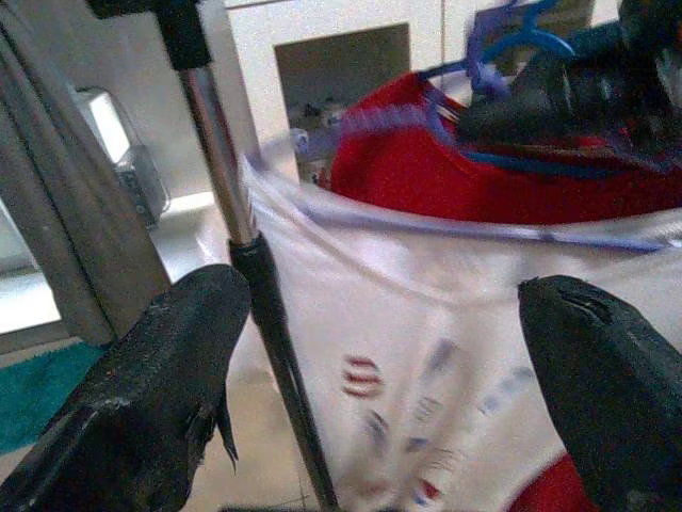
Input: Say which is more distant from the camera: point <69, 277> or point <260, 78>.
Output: point <69, 277>
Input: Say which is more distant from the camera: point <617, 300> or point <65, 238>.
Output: point <65, 238>
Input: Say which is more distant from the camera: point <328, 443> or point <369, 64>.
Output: point <369, 64>
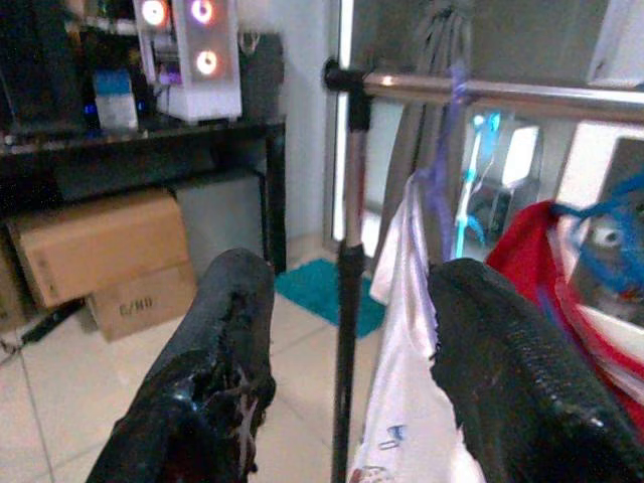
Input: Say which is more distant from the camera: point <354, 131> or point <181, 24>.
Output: point <181, 24>
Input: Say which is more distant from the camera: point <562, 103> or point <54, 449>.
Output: point <54, 449>
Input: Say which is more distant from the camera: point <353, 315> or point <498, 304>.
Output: point <353, 315>
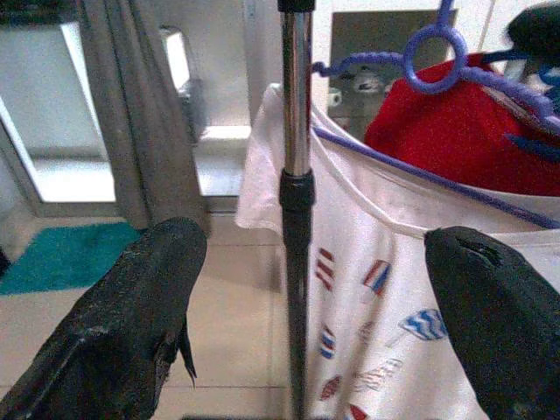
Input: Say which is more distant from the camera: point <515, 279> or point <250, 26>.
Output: point <250, 26>
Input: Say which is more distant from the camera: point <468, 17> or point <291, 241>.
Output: point <468, 17>
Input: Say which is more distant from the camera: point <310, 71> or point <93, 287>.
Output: point <310, 71>
